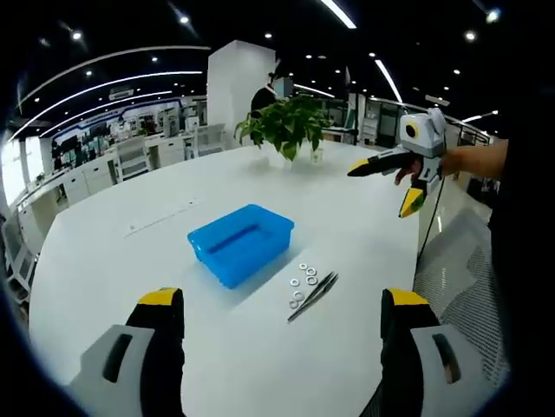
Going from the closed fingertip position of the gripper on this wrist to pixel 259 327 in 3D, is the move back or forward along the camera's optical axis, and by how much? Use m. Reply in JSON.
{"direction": "forward", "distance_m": 0.092}

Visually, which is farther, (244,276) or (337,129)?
(337,129)

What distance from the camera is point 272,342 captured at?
189 millimetres

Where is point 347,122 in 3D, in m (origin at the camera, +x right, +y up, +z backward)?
(0.744, 0.966, -1.804)

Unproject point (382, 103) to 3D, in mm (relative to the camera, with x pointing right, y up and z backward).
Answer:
(3246, 3350, -4473)

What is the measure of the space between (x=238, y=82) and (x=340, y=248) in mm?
3551

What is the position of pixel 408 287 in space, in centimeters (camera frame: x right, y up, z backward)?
(23.4, -14.3, -25.2)

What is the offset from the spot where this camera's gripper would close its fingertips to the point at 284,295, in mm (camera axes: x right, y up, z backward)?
(2, -74, -143)

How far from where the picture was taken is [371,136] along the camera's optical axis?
511.5 cm

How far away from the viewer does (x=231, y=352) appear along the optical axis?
0.171m

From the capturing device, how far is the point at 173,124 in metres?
2.627

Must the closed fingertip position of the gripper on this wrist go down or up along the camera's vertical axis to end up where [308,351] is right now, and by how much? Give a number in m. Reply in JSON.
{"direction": "down", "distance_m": 0.120}

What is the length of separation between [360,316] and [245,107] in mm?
3659

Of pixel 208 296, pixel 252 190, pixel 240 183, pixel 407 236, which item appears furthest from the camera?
pixel 240 183

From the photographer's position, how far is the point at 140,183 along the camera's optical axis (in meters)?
0.677

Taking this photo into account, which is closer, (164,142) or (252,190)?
(252,190)

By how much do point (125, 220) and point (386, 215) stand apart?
790 mm

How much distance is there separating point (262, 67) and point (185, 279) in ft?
13.182

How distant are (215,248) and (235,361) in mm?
224

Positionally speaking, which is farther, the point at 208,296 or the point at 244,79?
the point at 244,79

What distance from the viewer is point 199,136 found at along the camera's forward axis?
90.92 inches

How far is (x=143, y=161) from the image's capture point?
190.3 centimetres

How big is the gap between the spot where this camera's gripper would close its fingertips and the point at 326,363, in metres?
0.147

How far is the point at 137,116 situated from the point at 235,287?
20.967 ft

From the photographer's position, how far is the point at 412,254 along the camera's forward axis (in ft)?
1.066

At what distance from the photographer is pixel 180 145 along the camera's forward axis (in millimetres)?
2299

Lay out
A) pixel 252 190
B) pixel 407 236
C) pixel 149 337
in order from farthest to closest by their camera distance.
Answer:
pixel 252 190
pixel 407 236
pixel 149 337
